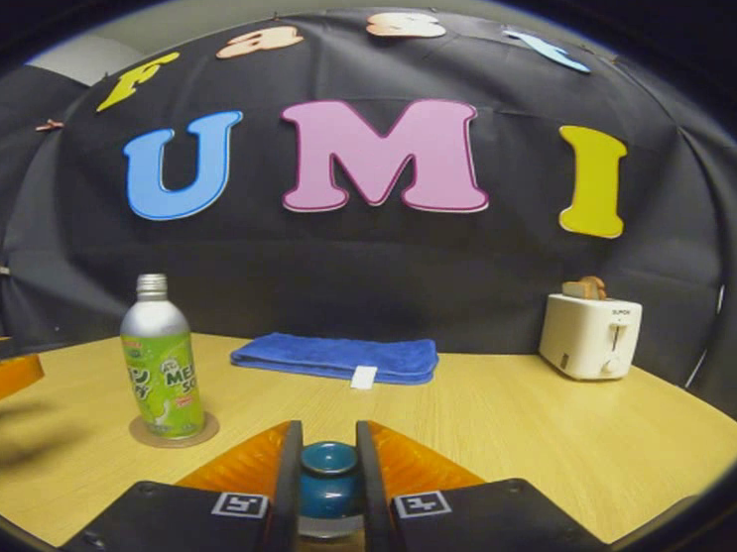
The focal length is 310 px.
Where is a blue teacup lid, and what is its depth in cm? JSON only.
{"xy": [328, 457], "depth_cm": 12.1}
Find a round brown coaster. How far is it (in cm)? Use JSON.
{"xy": [139, 430], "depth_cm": 26.5}
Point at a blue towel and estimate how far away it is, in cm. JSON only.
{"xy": [310, 356], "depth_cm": 55.3}
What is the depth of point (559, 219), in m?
0.46
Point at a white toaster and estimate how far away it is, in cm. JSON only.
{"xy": [588, 341], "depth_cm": 37.7}
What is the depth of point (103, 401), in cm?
31.9
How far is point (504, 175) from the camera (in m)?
0.47
